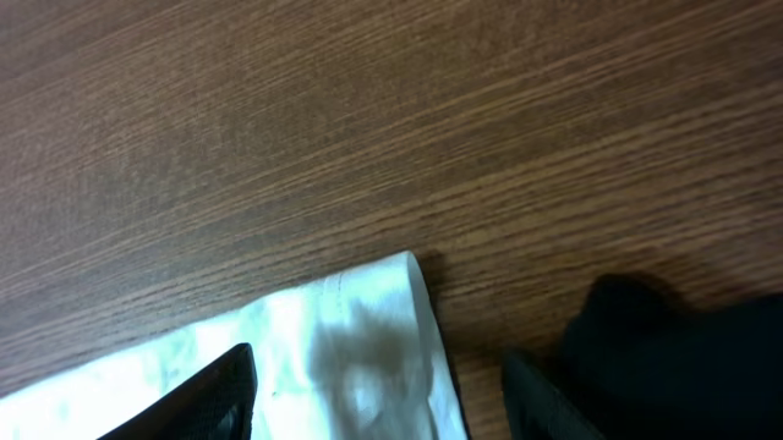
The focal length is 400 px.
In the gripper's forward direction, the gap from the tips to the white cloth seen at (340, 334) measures 1.9cm.
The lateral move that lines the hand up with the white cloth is 1.4cm left.
